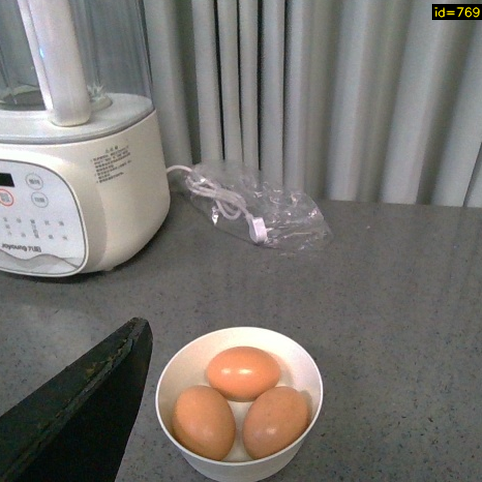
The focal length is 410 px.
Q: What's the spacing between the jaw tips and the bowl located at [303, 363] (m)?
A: ~0.234 m
